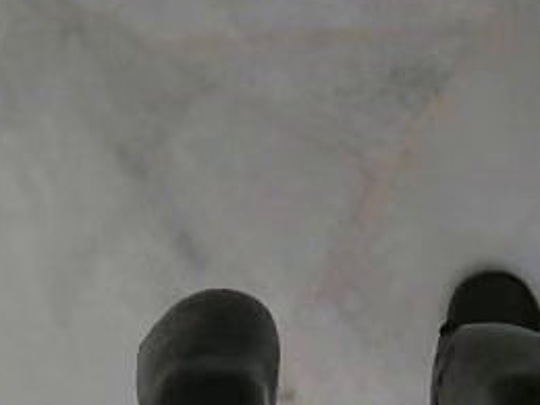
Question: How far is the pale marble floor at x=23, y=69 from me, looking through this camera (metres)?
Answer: around 0.701 m

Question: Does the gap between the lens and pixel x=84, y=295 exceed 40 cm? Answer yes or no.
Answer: yes

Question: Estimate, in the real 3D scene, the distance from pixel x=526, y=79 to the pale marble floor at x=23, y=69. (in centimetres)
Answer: around 39.9 cm

